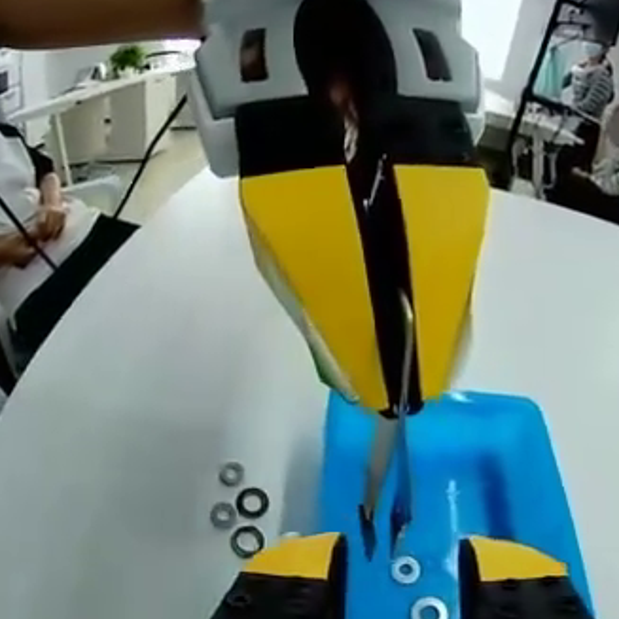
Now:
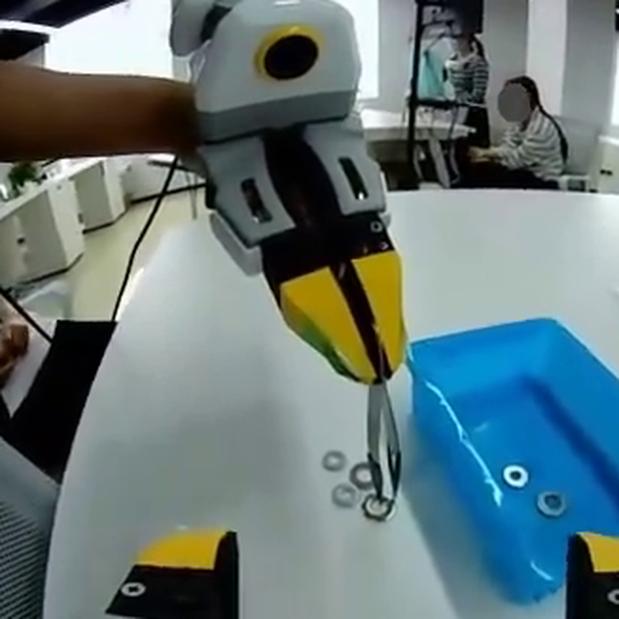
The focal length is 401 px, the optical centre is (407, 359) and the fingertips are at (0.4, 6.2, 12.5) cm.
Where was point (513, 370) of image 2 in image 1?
[474, 444]
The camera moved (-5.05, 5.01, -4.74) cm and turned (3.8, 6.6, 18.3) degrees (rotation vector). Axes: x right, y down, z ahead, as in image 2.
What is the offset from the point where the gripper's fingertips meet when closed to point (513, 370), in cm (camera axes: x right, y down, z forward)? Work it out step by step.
In image 1: (474, 444)
Lens distortion: small
Corrected for the turn = (474, 444) rotated by (-3.8, -6.6, -18.3) degrees = (456, 452)
Shift in y = 452 - 370 = 82 px
Pixels from centre = 452 - 359 = 93 px
Depth = (focal length * move down - pixels from centre * move ahead) / shift = (401 * 5.01 - 93 * (-4.74)) / 82 = (2009.01 - (-440.82)) / 82 = 2449.83 / 82 = 29.9 cm
Right of the camera: about 8.2 cm
Down from the camera: about 0.8 cm
Offset = (right, down, depth) - fingertips = (8.2, 0.8, 29.9) - (0.4, 6.2, 12.5) = (7.8, -5.4, 17.4) cm
Would closing now pinch that exact spot? no
